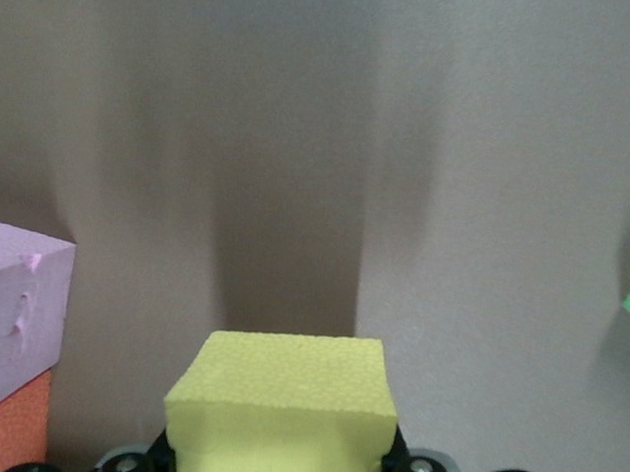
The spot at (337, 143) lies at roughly 214 millimeters from the camera.
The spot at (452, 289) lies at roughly 220 millimeters from the camera.
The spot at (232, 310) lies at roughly 230 millimeters from the camera.
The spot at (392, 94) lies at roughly 209 millimeters from the camera.
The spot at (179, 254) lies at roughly 228 millimeters from the camera.
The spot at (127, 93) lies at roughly 218 millimeters from the camera.
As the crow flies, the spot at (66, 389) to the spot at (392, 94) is 212 millimeters.
